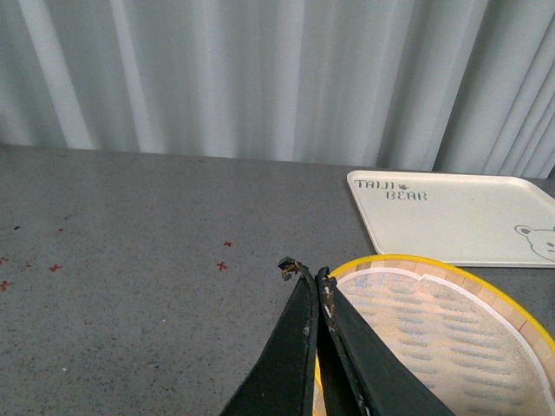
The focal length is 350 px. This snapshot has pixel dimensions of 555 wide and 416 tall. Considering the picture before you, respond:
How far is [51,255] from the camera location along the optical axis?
458 mm

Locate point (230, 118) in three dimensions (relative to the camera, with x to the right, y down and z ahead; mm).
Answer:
(-94, -191, 697)

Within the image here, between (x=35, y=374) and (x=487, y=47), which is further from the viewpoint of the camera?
(x=487, y=47)

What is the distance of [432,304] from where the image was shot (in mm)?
382

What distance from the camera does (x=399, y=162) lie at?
2.417 feet

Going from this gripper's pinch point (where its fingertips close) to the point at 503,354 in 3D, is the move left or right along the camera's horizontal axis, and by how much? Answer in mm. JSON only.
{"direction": "right", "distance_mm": 212}

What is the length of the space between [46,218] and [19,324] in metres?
0.219

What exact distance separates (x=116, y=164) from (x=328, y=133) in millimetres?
443

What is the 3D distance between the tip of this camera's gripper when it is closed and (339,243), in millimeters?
413

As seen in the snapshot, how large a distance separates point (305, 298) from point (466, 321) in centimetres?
35.7

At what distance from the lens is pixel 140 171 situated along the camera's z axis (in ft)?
2.263

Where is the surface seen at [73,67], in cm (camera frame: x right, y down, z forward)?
(-38.6, -27.7, 65.0)

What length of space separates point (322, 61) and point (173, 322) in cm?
52.2

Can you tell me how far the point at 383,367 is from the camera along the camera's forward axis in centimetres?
6.5

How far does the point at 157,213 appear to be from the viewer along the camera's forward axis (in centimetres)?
55.5

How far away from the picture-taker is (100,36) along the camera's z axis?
0.626 metres

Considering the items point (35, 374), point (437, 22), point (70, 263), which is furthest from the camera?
point (437, 22)

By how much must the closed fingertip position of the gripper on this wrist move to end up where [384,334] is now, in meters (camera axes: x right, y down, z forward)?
(0.099, 0.100, 0.245)

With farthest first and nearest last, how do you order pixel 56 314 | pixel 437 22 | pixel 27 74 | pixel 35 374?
pixel 27 74 → pixel 437 22 → pixel 56 314 → pixel 35 374

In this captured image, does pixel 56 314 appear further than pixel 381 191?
No

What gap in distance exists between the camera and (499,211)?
609 mm

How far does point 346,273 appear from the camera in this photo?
0.368 meters

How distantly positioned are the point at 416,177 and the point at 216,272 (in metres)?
0.475

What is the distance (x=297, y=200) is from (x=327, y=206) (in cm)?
5.3

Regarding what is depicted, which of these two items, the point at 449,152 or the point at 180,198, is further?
the point at 449,152

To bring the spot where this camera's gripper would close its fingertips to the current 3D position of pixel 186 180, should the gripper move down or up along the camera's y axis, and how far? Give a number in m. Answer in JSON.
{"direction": "up", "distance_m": 0.083}

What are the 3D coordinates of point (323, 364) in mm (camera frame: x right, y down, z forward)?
(11, 37, 85)
